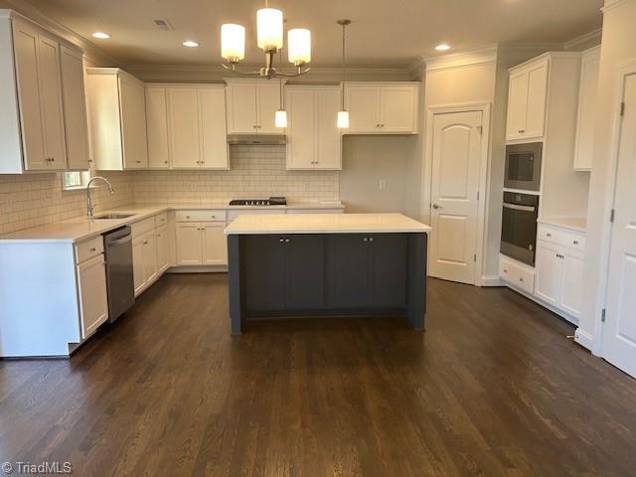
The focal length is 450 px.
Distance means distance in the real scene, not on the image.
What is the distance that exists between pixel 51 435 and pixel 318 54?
472 cm

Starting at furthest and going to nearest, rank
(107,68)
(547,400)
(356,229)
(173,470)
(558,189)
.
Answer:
(107,68)
(558,189)
(356,229)
(547,400)
(173,470)

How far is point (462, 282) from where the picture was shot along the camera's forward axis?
5.48 meters

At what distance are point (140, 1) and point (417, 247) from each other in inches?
121

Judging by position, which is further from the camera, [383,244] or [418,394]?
[383,244]

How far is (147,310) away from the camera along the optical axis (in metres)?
4.53

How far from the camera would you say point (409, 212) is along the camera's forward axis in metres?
6.38

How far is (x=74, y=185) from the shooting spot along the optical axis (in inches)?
183

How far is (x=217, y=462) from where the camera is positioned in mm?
2170

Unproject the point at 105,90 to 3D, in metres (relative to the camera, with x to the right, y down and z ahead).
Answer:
(-2.32, -1.61, 4.91)

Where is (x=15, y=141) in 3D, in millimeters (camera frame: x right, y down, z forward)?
(-2145, -687, 3186)

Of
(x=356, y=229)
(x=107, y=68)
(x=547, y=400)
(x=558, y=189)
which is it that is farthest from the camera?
(x=107, y=68)

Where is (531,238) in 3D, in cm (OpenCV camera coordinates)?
(218, -1, 461)

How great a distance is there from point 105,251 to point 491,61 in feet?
14.6

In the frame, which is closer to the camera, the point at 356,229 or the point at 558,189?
the point at 356,229

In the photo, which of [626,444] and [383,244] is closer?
[626,444]

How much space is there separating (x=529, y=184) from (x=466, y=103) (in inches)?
49.1

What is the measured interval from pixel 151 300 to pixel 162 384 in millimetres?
2079

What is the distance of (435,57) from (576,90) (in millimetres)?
1702

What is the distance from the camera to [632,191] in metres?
3.02

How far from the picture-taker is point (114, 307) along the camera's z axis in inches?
157

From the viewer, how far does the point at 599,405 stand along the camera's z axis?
2.68 m

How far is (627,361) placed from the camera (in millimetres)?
3068
